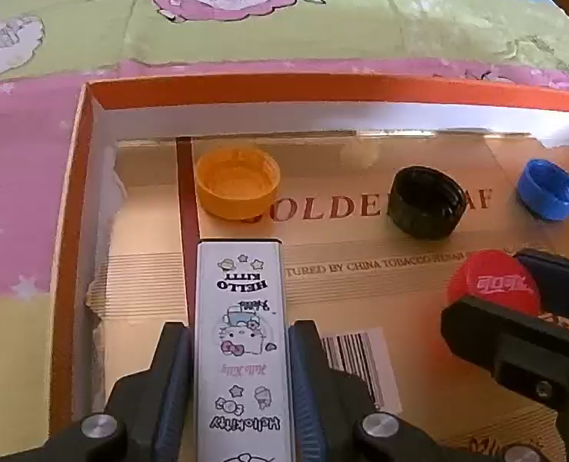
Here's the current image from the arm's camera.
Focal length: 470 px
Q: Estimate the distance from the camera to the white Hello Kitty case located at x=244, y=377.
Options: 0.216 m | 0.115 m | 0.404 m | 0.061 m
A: 0.115 m
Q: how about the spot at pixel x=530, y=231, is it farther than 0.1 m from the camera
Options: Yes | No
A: Yes
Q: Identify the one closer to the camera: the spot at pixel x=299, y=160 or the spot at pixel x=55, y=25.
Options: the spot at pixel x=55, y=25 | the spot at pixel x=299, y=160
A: the spot at pixel x=299, y=160
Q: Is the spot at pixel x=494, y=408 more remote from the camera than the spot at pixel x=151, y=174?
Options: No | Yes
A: No
